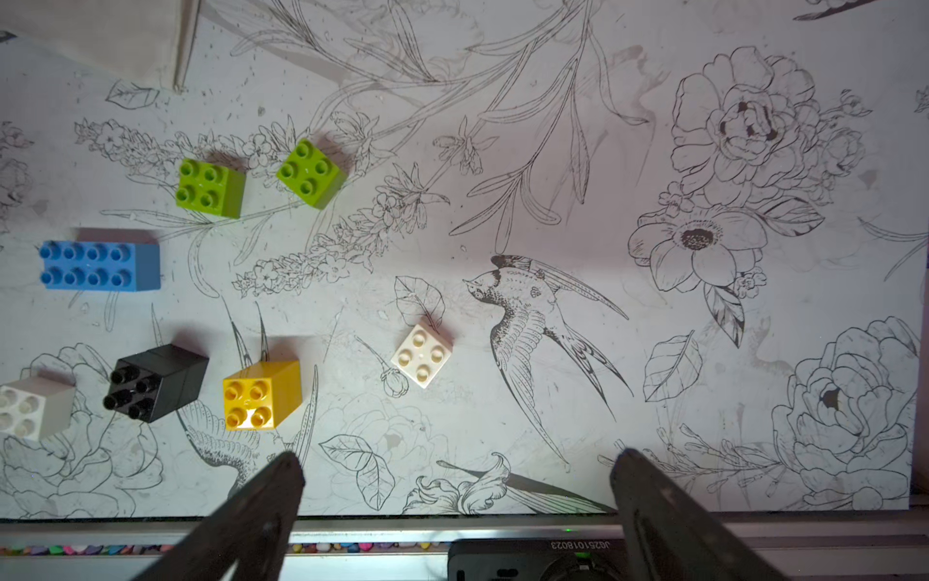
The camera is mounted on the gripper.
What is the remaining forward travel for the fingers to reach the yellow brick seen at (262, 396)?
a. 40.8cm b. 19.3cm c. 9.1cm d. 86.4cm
c

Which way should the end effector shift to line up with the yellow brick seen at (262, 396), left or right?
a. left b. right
a

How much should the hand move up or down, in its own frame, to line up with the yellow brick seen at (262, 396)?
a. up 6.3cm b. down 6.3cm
b

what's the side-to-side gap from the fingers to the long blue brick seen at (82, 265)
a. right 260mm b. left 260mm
b

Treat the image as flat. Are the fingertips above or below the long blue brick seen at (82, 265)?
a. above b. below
b

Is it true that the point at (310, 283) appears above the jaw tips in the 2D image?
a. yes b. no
a

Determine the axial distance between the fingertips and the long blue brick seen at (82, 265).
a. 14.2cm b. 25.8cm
a

